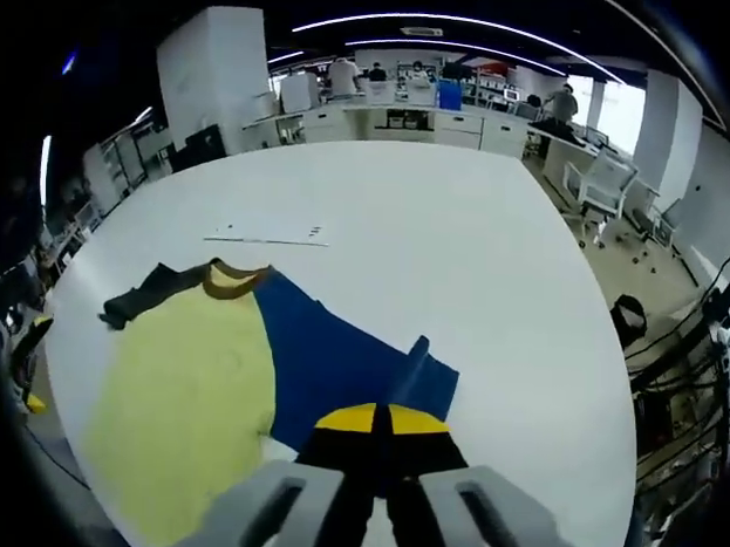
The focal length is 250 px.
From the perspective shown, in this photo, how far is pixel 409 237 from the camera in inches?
14.55

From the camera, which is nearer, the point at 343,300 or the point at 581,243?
the point at 343,300

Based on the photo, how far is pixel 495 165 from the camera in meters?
0.606

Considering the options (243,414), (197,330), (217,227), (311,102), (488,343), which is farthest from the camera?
(311,102)

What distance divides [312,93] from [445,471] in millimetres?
2563

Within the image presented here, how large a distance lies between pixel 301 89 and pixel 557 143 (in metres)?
2.780

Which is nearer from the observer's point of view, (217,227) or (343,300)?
(343,300)

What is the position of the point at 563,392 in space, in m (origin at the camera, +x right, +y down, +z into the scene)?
(0.208, 0.122, 0.174)

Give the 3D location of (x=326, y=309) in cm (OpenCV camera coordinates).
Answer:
(-4.4, 4.1, 27.8)

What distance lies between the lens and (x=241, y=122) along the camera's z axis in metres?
2.142

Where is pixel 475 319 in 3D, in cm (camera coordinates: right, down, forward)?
(12.4, 5.1, 25.6)

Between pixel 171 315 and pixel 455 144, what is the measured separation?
2137mm

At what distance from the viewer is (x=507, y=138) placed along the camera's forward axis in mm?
1579

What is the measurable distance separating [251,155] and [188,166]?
2.070m

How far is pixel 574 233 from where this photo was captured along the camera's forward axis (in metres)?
1.562

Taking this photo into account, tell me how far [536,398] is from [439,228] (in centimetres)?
28.5

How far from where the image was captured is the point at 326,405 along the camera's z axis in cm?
19.8

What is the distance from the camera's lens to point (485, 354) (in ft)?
0.733

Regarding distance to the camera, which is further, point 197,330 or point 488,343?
point 197,330

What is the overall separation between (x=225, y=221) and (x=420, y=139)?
3.950 m

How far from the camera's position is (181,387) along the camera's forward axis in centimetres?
20.7

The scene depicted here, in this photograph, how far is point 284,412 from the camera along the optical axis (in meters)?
0.192

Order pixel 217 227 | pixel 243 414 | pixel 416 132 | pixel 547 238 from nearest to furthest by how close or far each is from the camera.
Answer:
1. pixel 243 414
2. pixel 547 238
3. pixel 217 227
4. pixel 416 132
